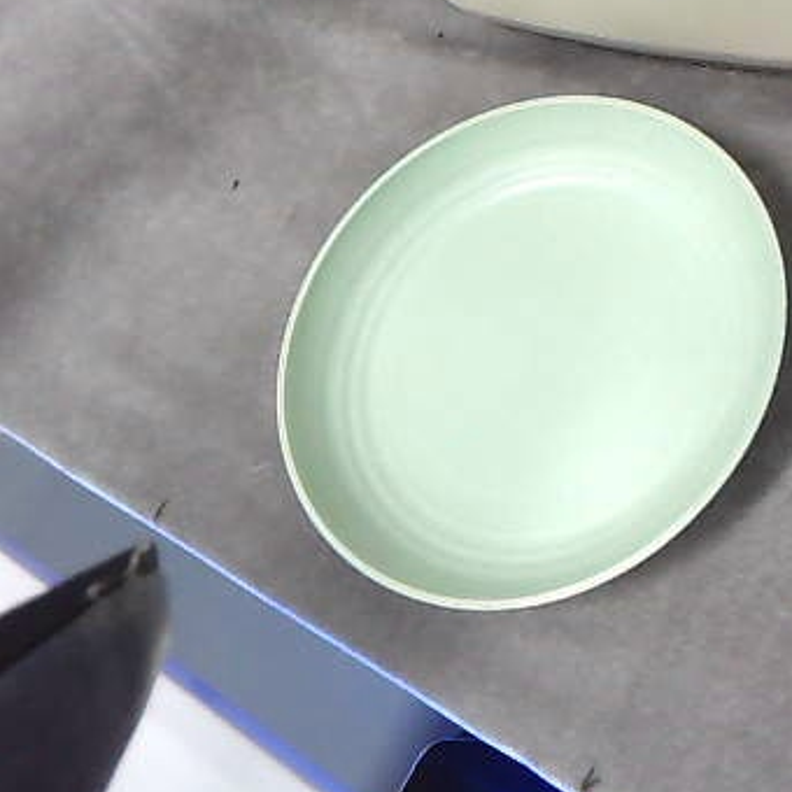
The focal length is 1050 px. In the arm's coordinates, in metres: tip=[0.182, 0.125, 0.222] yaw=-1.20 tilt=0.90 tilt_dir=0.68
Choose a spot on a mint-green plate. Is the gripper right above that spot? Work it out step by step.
Mint-green plate: at (539, 345)
Going straight down, the gripper lands at: (789, 762)
Offset right in the image ≈ -0.076 m
Offset up in the image ≈ 0.147 m
Image right, in the arm's axes = (cos(yaw), sin(yaw)) = (cos(-1.20), sin(-1.20)) = (0.362, -0.932)
Image up, in the arm's axes = (-sin(yaw), cos(yaw)) = (0.932, 0.362)
Move = offset right * image right + offset up * image up = -0.076 * (0.362, -0.932) + 0.147 * (0.932, 0.362) = (0.109, 0.124) m
Target = tip + move = (0.182, 0.125) + (0.109, 0.124) = (0.291, 0.249) m
Distance to move = sqrt(0.109^2 + 0.124^2) = 0.165 m
Lined up (within 0.02 m)? 0.165 >= 0.02, so no
